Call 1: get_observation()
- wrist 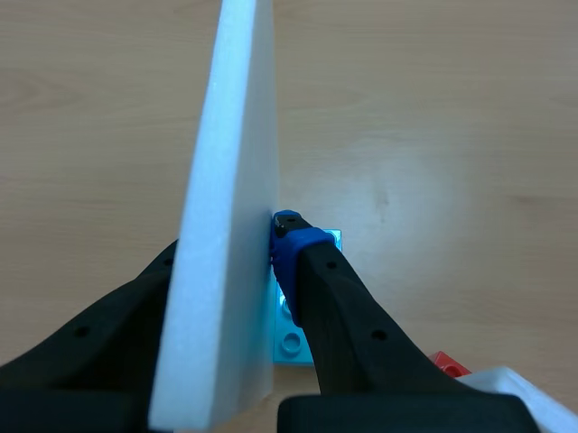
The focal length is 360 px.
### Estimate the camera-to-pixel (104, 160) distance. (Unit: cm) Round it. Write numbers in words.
Twenty-three centimetres

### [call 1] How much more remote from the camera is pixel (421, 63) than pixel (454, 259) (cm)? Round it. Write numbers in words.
Seven centimetres

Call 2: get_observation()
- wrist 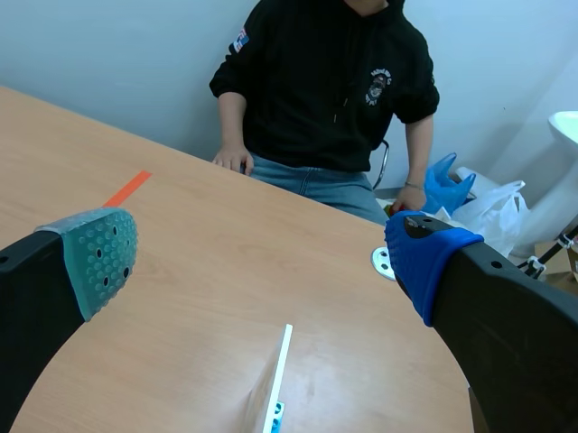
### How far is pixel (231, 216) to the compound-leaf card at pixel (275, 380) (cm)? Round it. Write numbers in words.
Thirty-seven centimetres

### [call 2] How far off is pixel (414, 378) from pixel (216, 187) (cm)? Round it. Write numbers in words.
Forty-four centimetres

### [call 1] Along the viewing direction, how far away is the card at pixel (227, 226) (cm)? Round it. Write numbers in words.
Six centimetres

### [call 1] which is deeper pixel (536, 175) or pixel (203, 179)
Pixel (536, 175)

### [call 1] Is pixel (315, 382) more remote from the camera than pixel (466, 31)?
No

